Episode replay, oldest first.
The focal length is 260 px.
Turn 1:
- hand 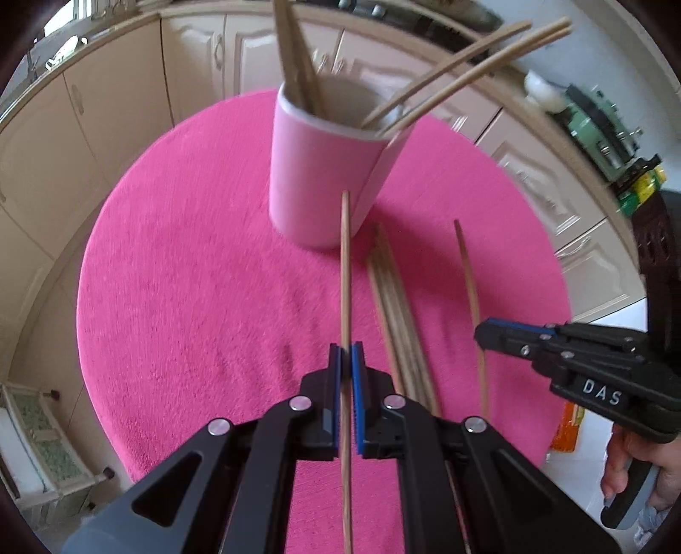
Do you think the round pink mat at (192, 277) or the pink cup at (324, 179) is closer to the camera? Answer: pink cup
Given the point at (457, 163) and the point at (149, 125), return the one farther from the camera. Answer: point at (149, 125)
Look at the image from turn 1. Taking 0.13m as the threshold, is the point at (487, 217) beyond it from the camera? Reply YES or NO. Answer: YES
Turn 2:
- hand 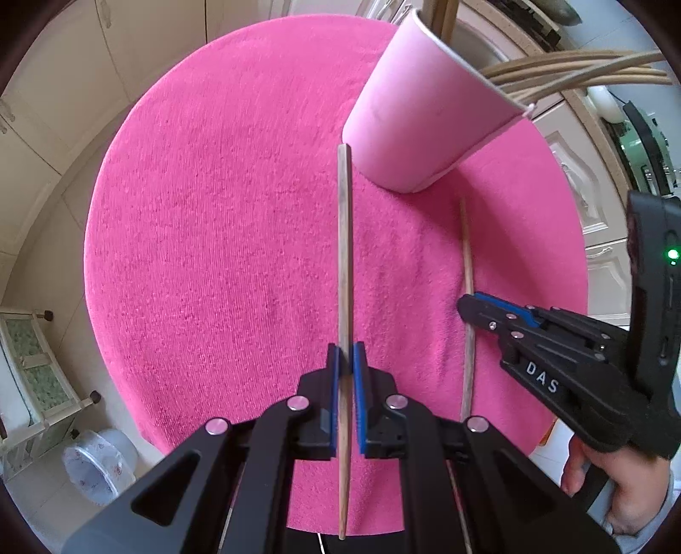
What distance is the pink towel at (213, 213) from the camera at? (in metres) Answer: 0.138
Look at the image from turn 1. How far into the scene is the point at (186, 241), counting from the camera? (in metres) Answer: 0.178
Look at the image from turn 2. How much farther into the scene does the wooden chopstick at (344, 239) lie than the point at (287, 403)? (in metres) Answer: 0.047
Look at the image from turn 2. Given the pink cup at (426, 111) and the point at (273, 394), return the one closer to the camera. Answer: pink cup at (426, 111)
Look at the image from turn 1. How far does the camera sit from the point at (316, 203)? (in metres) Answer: 0.157
